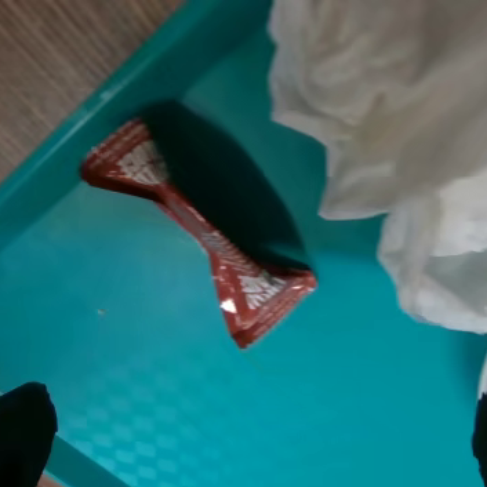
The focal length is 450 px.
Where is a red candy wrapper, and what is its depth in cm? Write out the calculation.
Location: (261, 291)
Edges: (113, 135), (282, 317)
Apparent size = sqrt((282 - 113)^2 + (317 - 135)^2) = 248 px
True size ≈ 8.3 cm
Depth = focal length * true size / apparent size = 450 * 8.3 / 248 = 15.1 cm
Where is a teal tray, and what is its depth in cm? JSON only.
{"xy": [329, 413], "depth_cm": 20.9}
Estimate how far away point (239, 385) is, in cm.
20.8
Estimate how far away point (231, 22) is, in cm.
12.0
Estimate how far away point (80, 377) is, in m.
0.224
